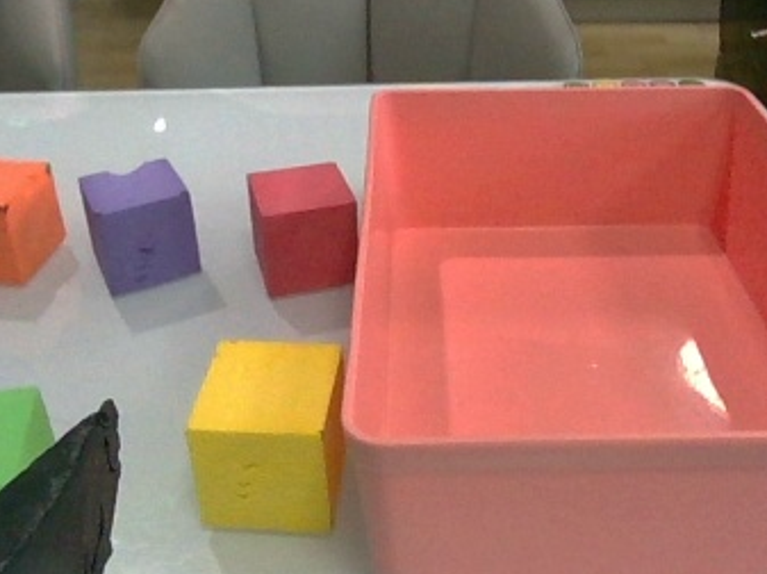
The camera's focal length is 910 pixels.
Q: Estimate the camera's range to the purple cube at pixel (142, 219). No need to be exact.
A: About 561 mm
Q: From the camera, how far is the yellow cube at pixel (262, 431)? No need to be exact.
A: About 380 mm
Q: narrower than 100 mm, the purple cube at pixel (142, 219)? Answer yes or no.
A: Yes
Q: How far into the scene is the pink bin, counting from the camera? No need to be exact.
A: About 534 mm
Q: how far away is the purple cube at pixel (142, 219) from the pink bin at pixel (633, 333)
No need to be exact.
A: About 305 mm
